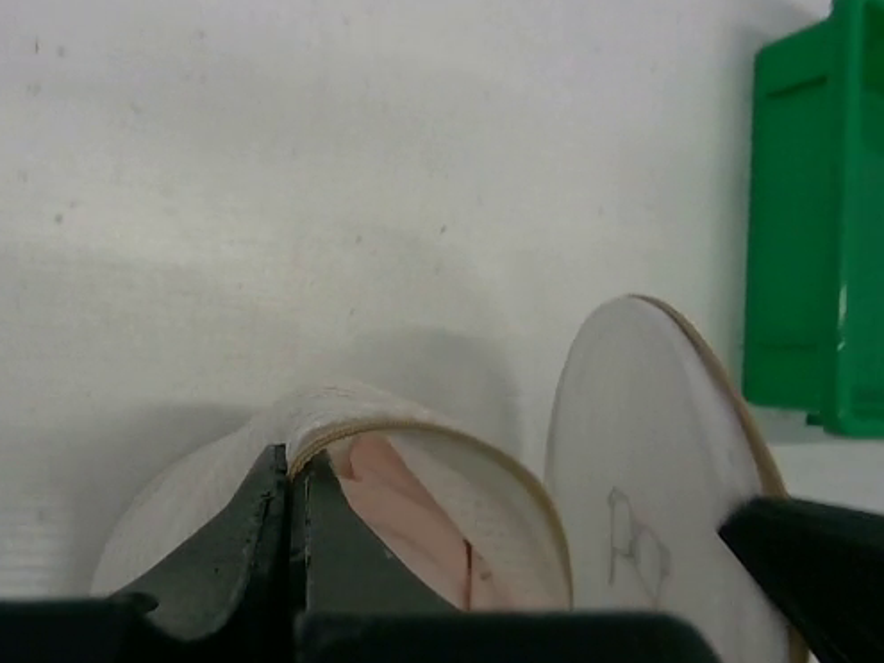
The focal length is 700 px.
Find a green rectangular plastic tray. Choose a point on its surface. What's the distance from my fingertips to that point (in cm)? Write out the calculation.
Where the fingertips would meet: pixel (306, 460), depth ≈ 14.8 cm
Green rectangular plastic tray: pixel (824, 352), depth ≈ 36.4 cm
Forward = object depth − fingertip depth = 36.4 − 14.8 = 21.6 cm
Right of the fingertips ≈ 26.1 cm
Down from the fingertips ≈ -2.0 cm
Total distance = √(forward² + right² + down²) = √(21.6² + 26.1² + (-2.0)²) = 33.9 cm
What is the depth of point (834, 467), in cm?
45.9
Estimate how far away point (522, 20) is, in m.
0.336
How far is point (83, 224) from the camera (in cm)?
24.2
